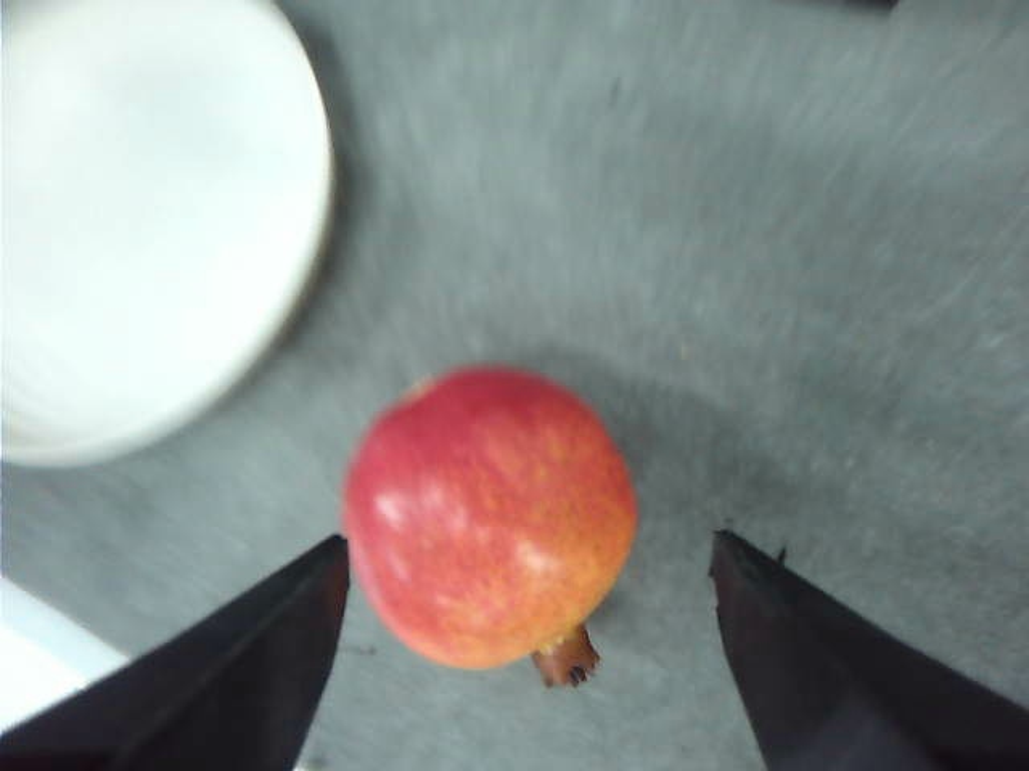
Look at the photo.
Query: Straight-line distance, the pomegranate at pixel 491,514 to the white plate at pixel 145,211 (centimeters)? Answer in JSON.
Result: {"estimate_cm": 21.8}
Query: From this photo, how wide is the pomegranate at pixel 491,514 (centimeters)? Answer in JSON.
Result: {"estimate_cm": 7.3}
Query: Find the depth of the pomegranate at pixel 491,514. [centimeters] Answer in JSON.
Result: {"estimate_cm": 16.3}
